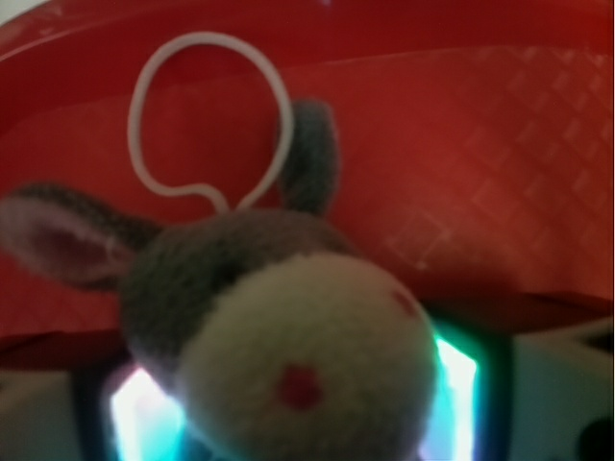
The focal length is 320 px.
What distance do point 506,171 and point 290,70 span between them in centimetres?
4.6

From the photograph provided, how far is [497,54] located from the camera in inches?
2.28

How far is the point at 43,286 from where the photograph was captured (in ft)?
0.205

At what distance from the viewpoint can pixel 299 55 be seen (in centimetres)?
6.1

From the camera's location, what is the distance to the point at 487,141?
5.8cm

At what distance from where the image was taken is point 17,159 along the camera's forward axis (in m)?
0.066

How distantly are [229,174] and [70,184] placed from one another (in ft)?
0.114

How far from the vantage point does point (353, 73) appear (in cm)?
6.0

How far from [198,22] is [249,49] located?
0.037 feet

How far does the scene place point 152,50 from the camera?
62 mm

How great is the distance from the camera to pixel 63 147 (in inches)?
2.55

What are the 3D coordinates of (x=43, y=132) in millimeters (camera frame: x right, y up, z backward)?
(-55, 23, -65)

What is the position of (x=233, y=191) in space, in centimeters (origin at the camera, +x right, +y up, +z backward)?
(-1.1, 0.8, -6.2)
